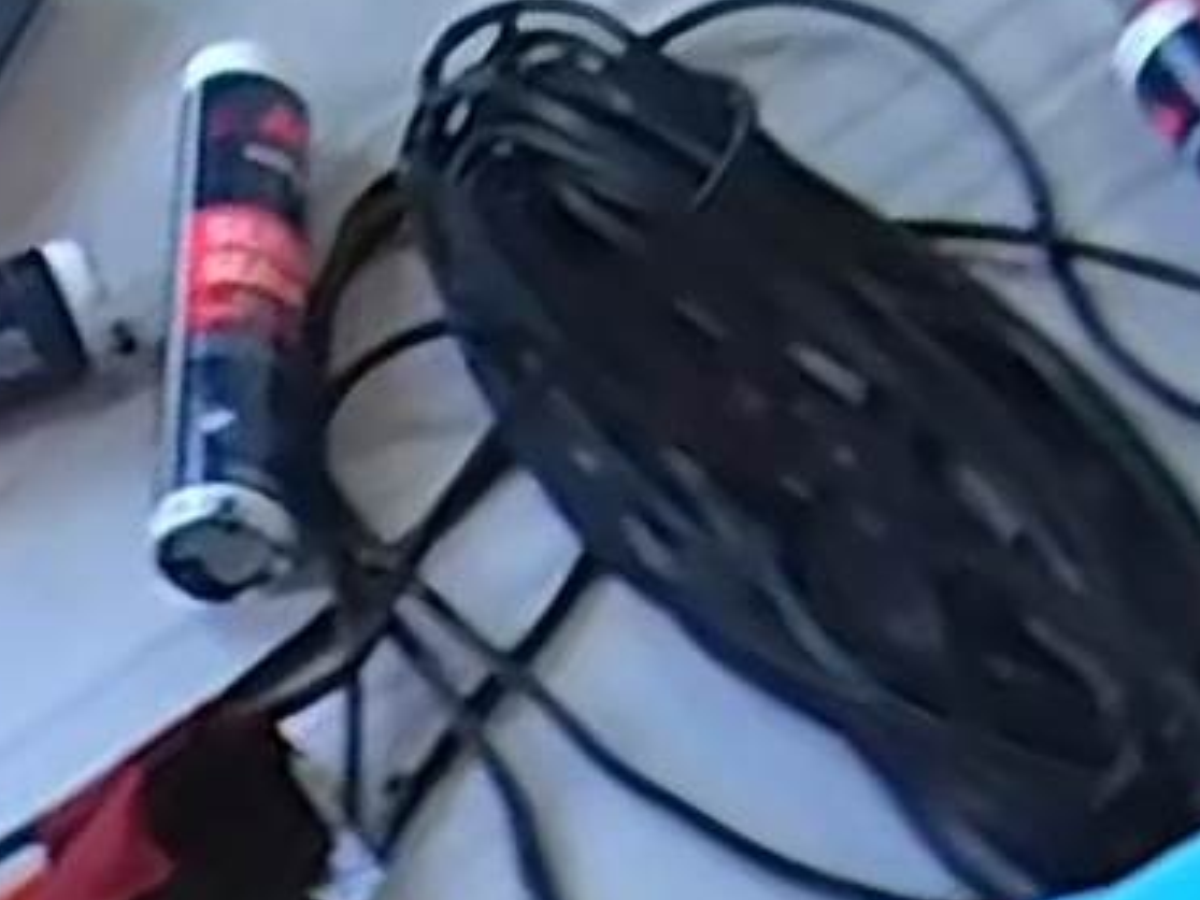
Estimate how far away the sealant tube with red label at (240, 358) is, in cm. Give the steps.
Edge pixels: (240, 41), (226, 604)
True span ~ 19.6 cm
Apparent span = sqrt((240 - 226)**2 + (604 - 41)**2) = 563 px
Focal length ~ 2390 px
Depth = focal length * true span / apparent span = 2390 * 19.6 / 563 = 83.2 cm
